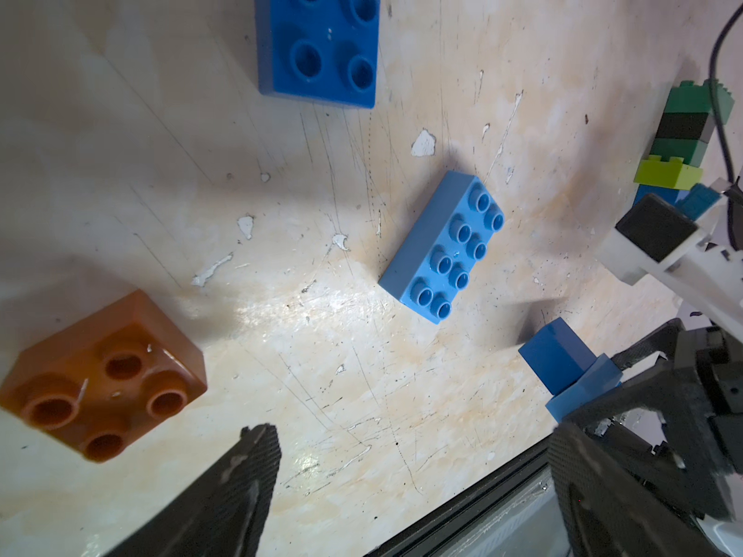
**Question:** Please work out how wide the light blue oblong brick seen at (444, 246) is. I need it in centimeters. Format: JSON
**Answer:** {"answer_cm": 3.6}

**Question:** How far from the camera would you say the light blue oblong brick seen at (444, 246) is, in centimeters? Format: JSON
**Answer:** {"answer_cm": 14.1}

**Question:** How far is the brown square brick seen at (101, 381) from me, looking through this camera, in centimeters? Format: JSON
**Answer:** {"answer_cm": 8.3}

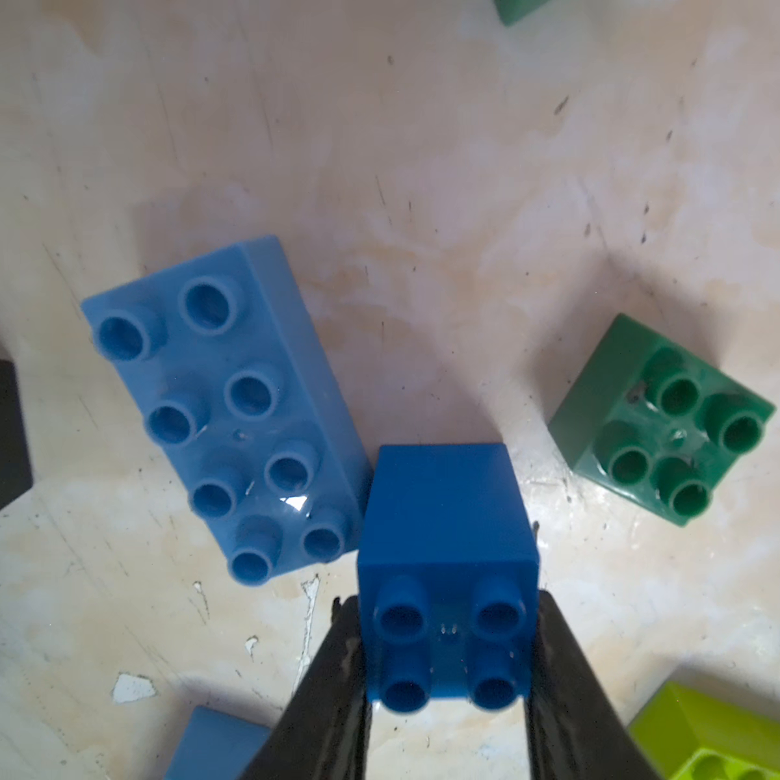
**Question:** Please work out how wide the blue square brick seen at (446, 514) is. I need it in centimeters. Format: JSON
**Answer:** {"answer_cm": 3.1}

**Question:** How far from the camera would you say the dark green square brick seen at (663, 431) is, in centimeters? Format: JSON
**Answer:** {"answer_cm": 8.8}

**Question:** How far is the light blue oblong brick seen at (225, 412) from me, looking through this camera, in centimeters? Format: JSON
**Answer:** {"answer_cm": 7.8}

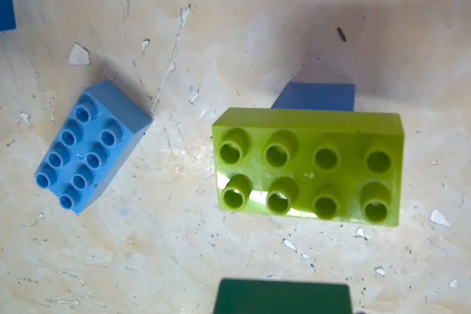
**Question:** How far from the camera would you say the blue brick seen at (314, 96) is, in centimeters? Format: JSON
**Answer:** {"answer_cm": 16.3}

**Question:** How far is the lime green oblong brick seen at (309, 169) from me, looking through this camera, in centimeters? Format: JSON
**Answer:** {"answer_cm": 12.7}

